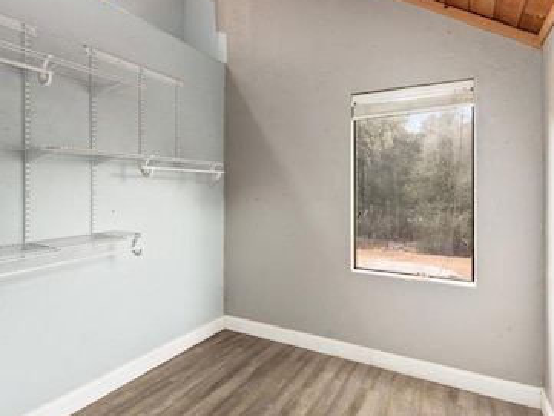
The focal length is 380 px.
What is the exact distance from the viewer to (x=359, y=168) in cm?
310

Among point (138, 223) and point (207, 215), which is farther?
point (207, 215)

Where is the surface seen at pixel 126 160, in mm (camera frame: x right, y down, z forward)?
(-1045, -332, 2557)

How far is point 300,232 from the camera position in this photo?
3315mm

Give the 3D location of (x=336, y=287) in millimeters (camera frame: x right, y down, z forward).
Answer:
(464, 635, 3184)

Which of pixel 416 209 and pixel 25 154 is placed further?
pixel 416 209

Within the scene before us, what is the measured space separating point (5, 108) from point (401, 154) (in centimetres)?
257

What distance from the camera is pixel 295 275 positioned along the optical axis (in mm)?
3344

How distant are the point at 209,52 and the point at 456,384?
3402mm

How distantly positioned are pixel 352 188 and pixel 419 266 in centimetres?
76

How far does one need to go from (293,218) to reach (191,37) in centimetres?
211

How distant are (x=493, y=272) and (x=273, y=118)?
2.00 m

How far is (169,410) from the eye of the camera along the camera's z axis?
7.68 ft

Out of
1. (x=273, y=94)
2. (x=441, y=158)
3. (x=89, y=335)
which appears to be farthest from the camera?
(x=273, y=94)

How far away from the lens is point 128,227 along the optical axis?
2.61m

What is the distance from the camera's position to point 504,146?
2627 mm

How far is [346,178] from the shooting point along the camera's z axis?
3115mm

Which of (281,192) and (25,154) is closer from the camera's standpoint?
(25,154)

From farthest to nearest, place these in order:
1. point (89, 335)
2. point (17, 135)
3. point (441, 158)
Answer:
1. point (441, 158)
2. point (89, 335)
3. point (17, 135)

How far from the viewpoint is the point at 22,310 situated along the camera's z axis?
1.95m

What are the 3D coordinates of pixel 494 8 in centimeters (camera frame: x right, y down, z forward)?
(132, -123, 243)

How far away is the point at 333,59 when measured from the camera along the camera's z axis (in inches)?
123

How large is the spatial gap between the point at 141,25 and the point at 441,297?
2.87 m
